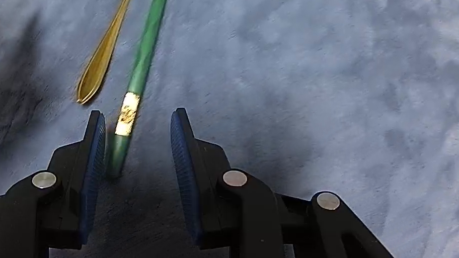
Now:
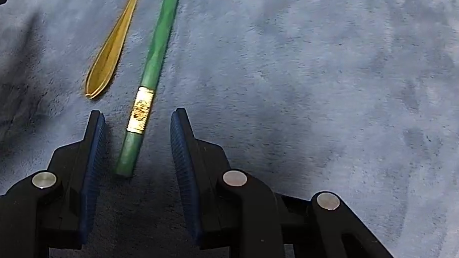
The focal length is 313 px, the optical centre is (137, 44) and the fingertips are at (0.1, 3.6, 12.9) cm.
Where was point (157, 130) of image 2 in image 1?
[143, 133]
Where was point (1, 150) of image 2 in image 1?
[0, 152]
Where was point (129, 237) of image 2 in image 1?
[118, 234]
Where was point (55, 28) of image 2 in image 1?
[50, 38]
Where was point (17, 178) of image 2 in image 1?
[16, 179]
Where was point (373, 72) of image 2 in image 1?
[353, 75]
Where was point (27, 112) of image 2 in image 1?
[24, 117]
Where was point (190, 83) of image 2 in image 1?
[174, 88]
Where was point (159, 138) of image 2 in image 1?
[145, 140]
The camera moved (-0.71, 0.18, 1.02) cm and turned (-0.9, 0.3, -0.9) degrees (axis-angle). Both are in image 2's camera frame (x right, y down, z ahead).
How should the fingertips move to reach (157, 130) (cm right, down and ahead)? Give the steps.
Same point in image 1: (143, 133)
Lens distortion: small
With the camera's turn undone = (143, 133) rotated by (0.9, -0.3, 0.9) degrees = (140, 128)
Parallax in x = 140 - 157 = -17 px
Pixels from centre = 140 - 137 = 3 px
Depth = (focal length × move right - pixels from centre × move ahead) / parallax = (313 × (-0.71) - 3 × 1.02) / (-17) = (-222.23 - 3.06) / (-17) = -225.29 / (-17) = 13.3 cm
Right of the camera = (x - centre x) × depth / focal length = (157 - 137) × 13.3 / 313 = 0.8 cm
Down from the camera = (y - centre y) × depth / focal length = (130 - 44) × 13.3 / 313 = 3.7 cm
Offset = (right, down, depth) - fingertips = (0.8, 3.7, 13.3) - (0.1, 3.6, 12.9) = (0.7, 0.1, 0.4) cm
Between the fingers? yes
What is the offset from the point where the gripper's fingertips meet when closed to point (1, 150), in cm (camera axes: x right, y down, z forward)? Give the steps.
Same point in image 1: (0, 152)
Lens distortion: too large to triangulate
Depth ≈ 14.1 cm
Right of the camera ≈ -6.9 cm
Down from the camera ≈ 5.3 cm
Offset = (right, down, depth) - fingertips = (-6.9, 5.3, 14.1) - (0.1, 3.6, 12.9) = (-7.0, 1.7, 1.2) cm
Between the fingers? no
